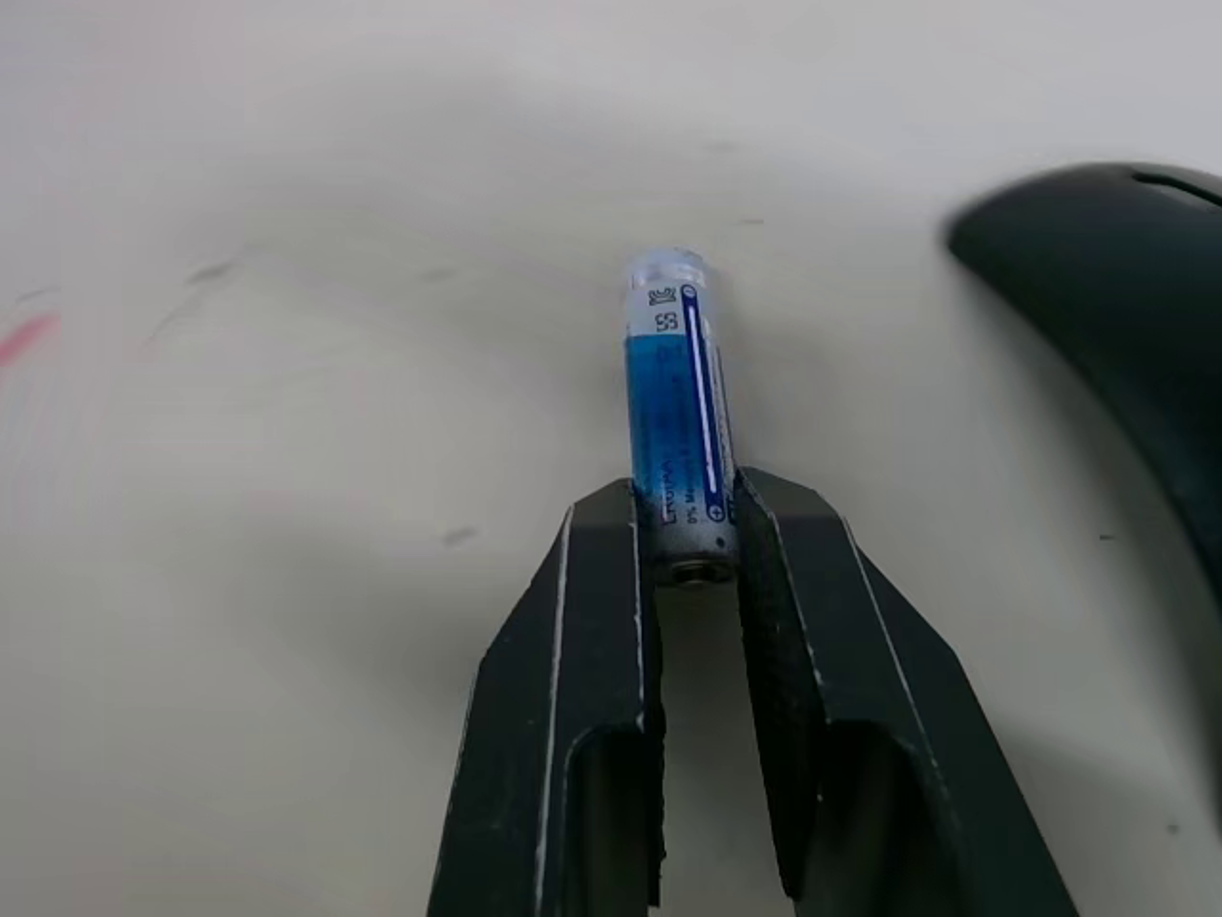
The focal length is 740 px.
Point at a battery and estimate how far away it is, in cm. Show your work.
Location: (674, 442)
Endpoints: (628, 419), (725, 412)
Size in pixels = √((725 − 628)² + (419 − 412)²) = 97 px
Actual size ≈ 1.3 cm
Depth = focal length × actual size ÷ size in pixels = 740 × 1.3 ÷ 97 = 9.9 cm
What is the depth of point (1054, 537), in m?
0.100
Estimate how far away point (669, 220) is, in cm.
13.1
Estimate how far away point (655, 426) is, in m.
0.099
